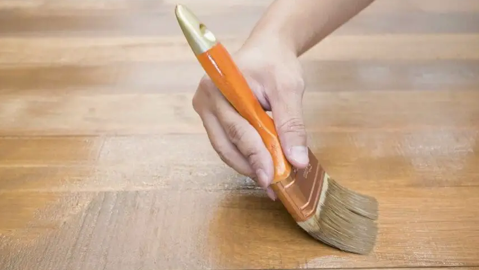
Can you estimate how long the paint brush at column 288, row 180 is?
9.1 inches
